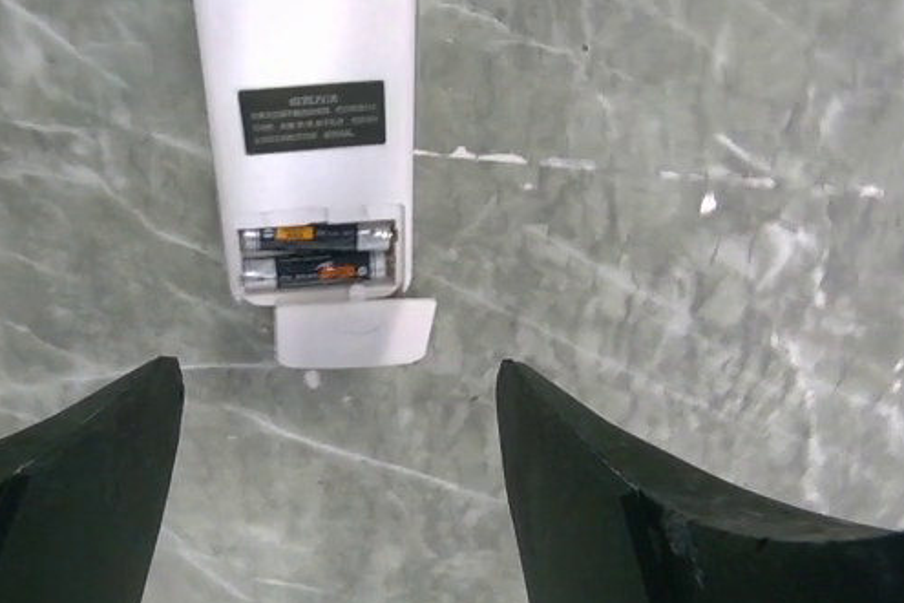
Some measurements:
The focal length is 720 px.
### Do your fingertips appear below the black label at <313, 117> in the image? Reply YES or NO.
YES

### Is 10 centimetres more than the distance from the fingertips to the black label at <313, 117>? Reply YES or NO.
YES

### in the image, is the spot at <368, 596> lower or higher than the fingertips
lower

